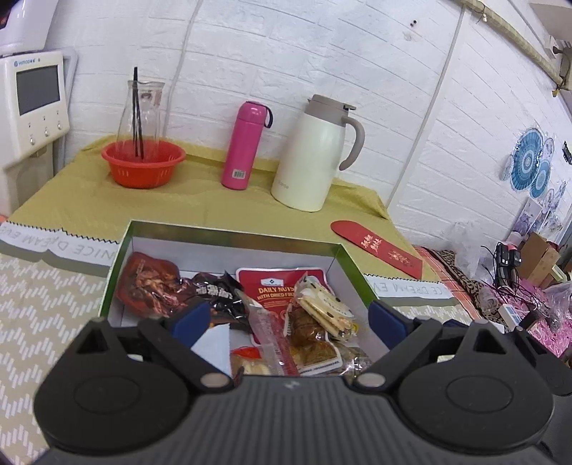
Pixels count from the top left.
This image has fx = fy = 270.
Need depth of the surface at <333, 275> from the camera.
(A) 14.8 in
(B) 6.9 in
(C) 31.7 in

A

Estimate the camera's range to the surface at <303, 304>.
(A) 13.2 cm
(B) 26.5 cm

B

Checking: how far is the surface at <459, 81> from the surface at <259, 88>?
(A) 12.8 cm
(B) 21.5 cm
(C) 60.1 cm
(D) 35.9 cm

C

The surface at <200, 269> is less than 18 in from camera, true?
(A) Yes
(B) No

A

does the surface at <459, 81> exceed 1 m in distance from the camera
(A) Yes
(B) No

B

